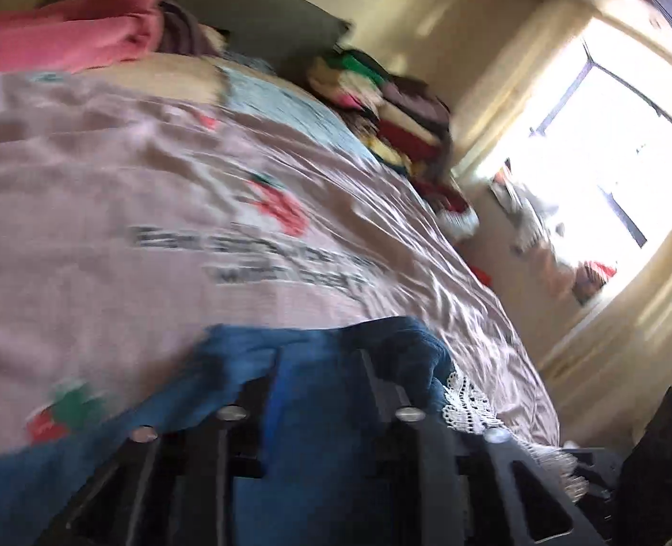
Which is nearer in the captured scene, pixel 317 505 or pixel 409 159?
pixel 317 505

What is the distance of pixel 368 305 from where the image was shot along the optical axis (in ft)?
0.949

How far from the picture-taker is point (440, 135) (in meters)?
1.762

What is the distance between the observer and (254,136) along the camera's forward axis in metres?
0.467

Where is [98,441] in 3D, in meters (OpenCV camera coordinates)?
(-0.103, 0.073, 0.080)

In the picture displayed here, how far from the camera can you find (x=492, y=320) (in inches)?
18.21

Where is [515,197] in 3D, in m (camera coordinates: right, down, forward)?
(1.141, -0.484, 1.565)

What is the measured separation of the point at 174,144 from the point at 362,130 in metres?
1.448

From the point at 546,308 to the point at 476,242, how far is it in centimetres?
61.6

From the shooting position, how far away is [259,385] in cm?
9.2

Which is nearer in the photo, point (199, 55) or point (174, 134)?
point (174, 134)

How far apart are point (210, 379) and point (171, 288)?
7.3 centimetres

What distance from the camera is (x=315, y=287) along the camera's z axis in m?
0.255

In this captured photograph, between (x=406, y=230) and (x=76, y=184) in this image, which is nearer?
(x=76, y=184)

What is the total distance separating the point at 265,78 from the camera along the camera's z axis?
3.888 ft

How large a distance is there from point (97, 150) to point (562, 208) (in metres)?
2.360

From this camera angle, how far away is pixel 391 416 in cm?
7.9

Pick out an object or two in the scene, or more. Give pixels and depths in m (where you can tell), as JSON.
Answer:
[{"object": "pink blanket", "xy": [60, 35]}, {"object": "bright window", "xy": [608, 139]}, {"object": "white lace hem", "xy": [465, 401]}, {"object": "blue denim pants", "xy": [313, 449], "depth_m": 0.128}, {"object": "lilac sheet", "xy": [132, 187], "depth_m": 0.198}]
